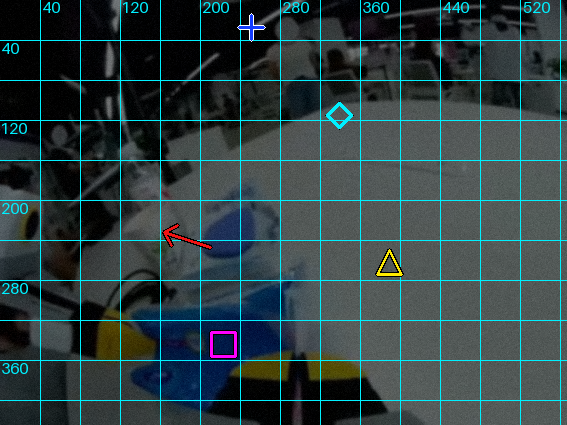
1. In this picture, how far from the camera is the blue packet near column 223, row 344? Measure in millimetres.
146
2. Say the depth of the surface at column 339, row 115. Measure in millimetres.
859
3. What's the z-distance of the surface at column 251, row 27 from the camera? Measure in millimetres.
4518
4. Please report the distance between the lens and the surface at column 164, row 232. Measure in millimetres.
300
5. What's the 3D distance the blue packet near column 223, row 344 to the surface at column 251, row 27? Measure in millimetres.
6042
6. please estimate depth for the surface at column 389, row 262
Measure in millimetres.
213
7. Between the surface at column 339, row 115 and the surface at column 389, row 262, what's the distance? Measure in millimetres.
761
